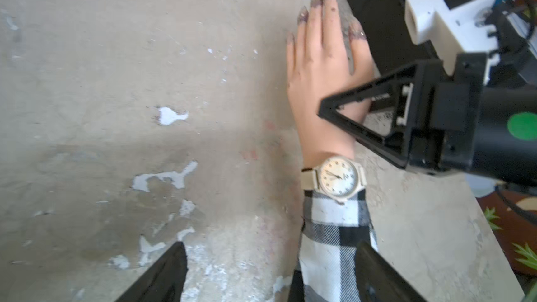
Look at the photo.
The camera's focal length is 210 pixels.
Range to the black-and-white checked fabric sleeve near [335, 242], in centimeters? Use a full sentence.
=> Along the camera's viewing axis, the black-and-white checked fabric sleeve near [335, 242] is 16.6 centimetres out.
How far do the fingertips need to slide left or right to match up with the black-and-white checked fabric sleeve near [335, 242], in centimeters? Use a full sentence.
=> The TCP must translate sideways to align with the black-and-white checked fabric sleeve near [335, 242], by 5.0 centimetres right.
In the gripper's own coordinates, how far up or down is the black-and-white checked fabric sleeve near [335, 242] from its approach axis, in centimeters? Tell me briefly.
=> Go 5.8 centimetres down.
